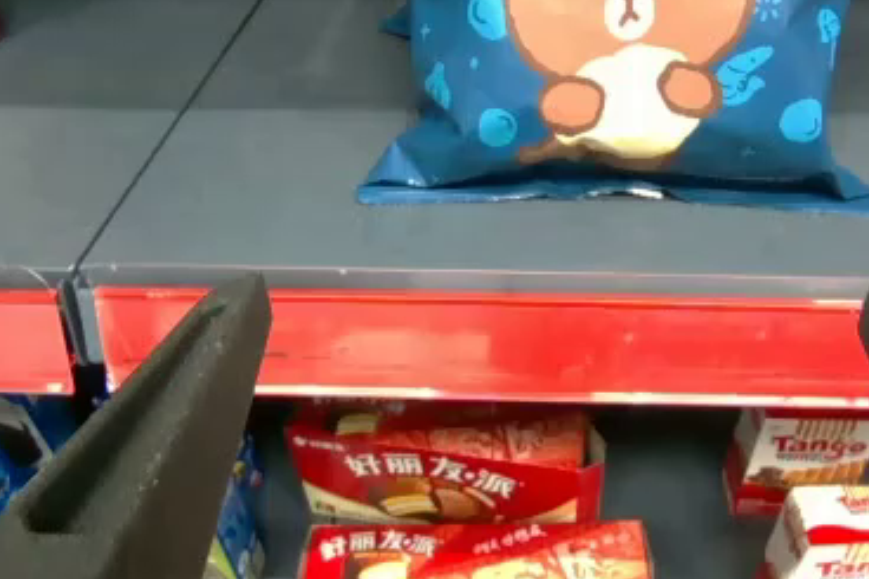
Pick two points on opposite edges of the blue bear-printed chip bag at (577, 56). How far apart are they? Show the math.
True span ≈ 16.0 cm
Opposite edges: (412, 56), (834, 56)
Span in pixels = 834 - 412 = 422 px
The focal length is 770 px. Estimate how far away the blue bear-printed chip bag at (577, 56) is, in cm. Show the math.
Depth = focal length · true span / span in pixels = 770 · 16.0 / 422 = 29.2 cm
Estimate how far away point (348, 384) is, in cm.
29.5
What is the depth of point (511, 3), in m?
0.277
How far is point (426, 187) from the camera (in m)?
0.318
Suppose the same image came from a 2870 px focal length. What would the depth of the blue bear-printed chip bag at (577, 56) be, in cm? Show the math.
Depth = focal length · true span / span in pixels = 2870 · 16.0 / 422 = 108.8 cm
